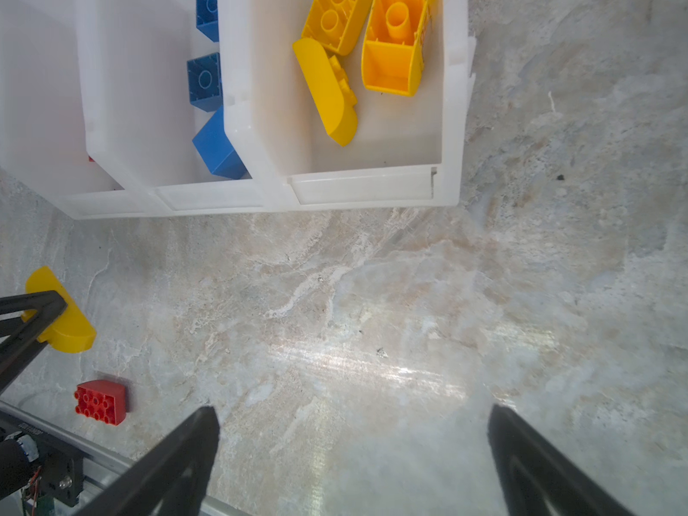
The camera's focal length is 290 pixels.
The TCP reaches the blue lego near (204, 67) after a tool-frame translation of 0.117 metres left, 0.111 metres up and 0.213 metres forward.
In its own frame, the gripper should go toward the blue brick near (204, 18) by 0.115 metres left and 0.143 metres up.
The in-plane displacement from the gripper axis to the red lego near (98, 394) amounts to 0.278 metres left and 0.182 metres down.
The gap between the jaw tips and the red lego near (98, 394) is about 0.369 metres.
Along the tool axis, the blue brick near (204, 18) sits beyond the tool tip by 0.225 metres.
